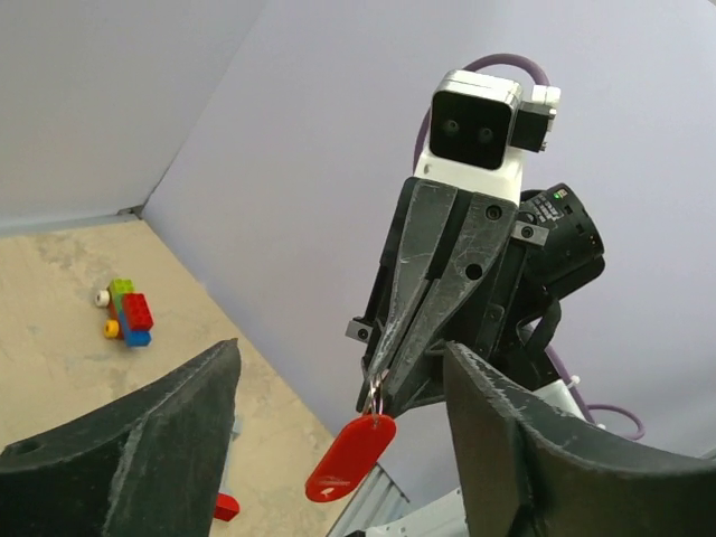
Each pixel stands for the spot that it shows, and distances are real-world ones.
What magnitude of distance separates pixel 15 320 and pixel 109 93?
37.5 centimetres

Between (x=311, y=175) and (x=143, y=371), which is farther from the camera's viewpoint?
(x=311, y=175)

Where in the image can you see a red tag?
[349,458]

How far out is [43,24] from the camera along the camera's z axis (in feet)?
2.013

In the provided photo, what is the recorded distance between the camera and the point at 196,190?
3.340ft

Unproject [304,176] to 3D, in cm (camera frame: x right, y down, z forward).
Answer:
(-10.0, -17.3, 90.9)

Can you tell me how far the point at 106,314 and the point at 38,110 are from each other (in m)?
0.328

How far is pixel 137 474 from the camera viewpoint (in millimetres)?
80

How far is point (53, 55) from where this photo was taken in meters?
0.654

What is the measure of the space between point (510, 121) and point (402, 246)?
81 millimetres

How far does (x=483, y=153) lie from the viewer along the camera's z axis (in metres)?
0.248

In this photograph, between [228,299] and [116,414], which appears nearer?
[116,414]

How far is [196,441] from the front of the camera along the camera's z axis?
108mm

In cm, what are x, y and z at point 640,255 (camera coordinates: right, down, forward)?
(42.1, -1.9, 70.4)

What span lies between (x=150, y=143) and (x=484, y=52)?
2.084ft

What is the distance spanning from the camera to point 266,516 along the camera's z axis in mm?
735

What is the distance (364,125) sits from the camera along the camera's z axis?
33.27 inches

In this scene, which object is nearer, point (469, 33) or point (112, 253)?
point (469, 33)
